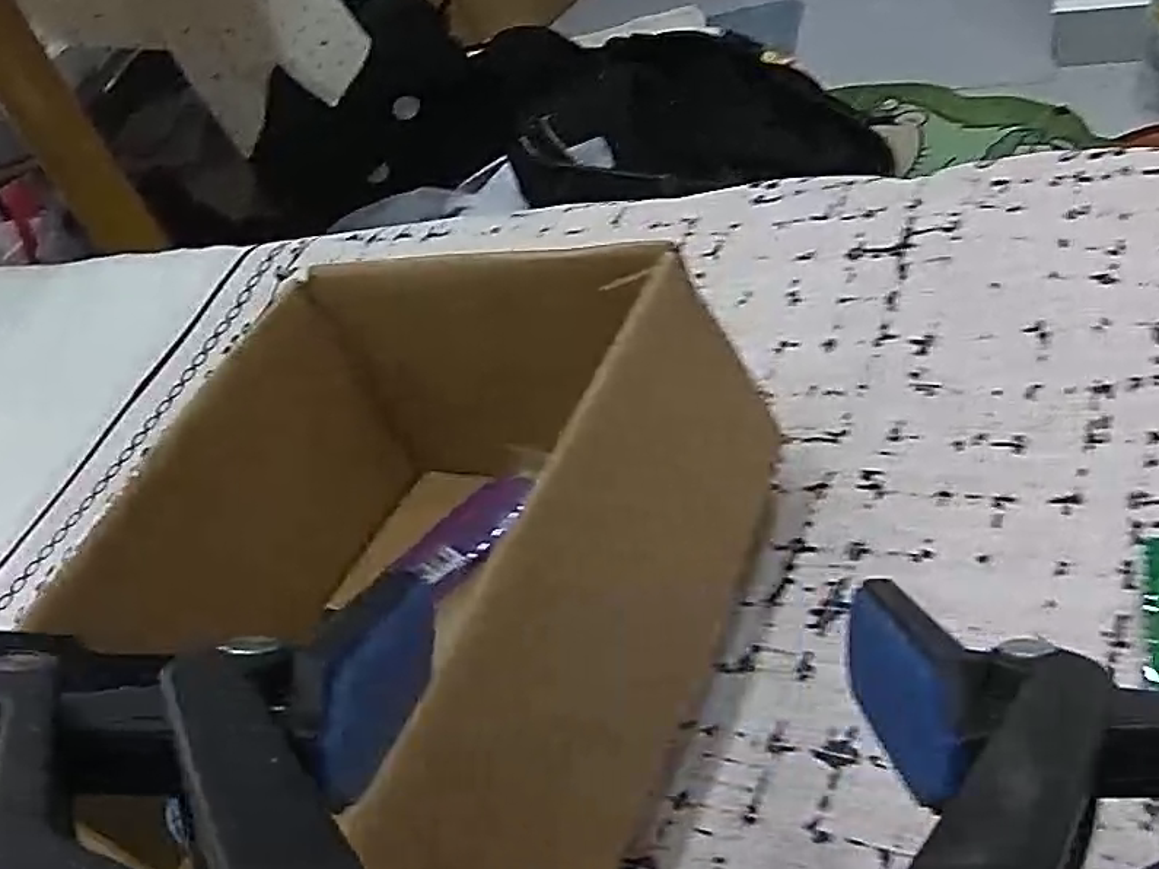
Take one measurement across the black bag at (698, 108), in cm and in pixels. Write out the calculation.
Real size ~ 35.8 cm
Edge pixels: (518, 119), (838, 100)
Size in pixels = sqrt((838 - 518)**2 + (119 - 100)**2) = 321 px
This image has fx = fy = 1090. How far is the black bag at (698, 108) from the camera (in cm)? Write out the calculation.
Depth = focal length * real size / size in pixels = 1090 * 35.8 / 321 = 121.6 cm
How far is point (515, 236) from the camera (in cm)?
51.1
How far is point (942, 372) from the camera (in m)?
0.35
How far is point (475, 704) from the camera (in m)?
0.21
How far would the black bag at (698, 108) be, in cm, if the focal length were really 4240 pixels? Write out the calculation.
Depth = focal length * real size / size in pixels = 4240 * 35.8 / 321 = 472.9 cm
